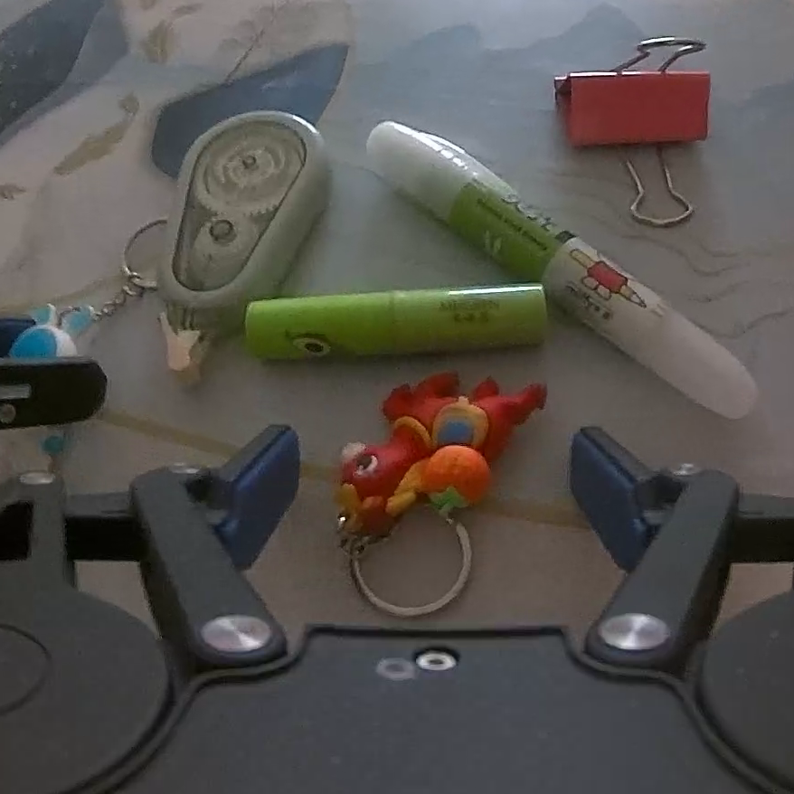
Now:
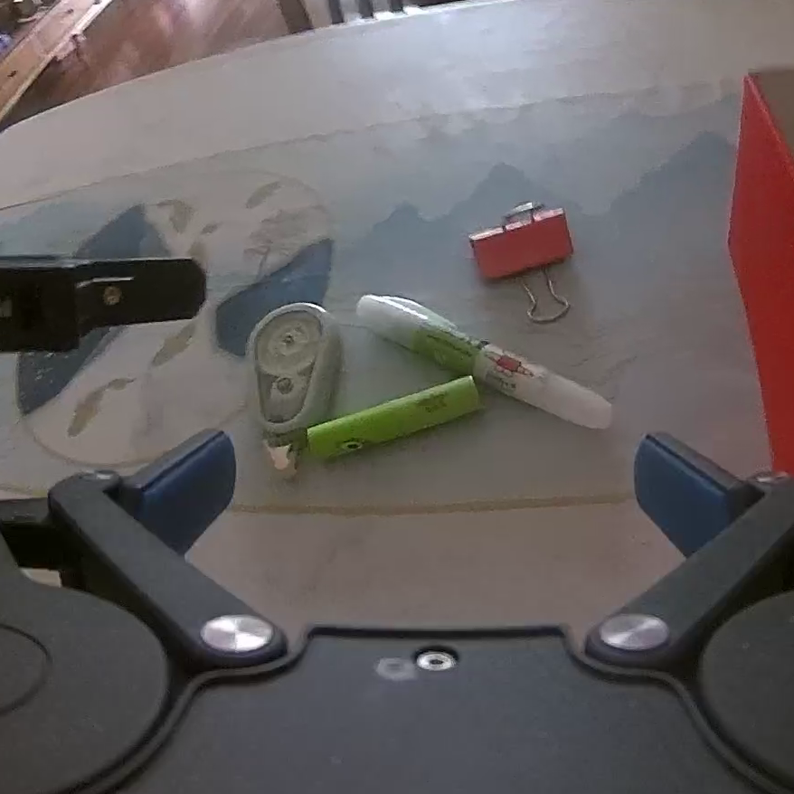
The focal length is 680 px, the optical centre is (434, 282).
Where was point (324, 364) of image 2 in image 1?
[294, 212]
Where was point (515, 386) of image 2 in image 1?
[608, 316]
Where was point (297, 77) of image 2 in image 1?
out of view
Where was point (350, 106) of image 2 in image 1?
out of view
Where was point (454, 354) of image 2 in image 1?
[517, 241]
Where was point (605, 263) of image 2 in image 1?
[744, 165]
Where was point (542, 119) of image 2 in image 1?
out of view
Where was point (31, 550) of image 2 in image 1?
on the gripper
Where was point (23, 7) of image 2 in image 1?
out of view
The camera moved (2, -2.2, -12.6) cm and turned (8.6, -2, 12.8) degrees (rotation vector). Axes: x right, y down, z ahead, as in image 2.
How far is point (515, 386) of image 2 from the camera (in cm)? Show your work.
Match in image 1: (608, 316)
Lens distortion: small
Without the rotation = (608, 316) rotated by (-8.6, 2, -12.8) degrees = (651, 376)
Disparity in x = 651 - 515 = 136 px
Pixels from centre = 651 - 434 = 217 px
Depth = (focal length × move right - pixels from centre × move ahead) / disparity = (680 × 2 - 217 × (-12.6)) / 136 = (1360 - (-2734.2)) / 136 = 4094.2 / 136 = 30.1 cm
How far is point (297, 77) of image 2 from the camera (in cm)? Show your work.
Match in image 1: out of view, so can't triangulate
Depth by eye ≈ 56.0 cm
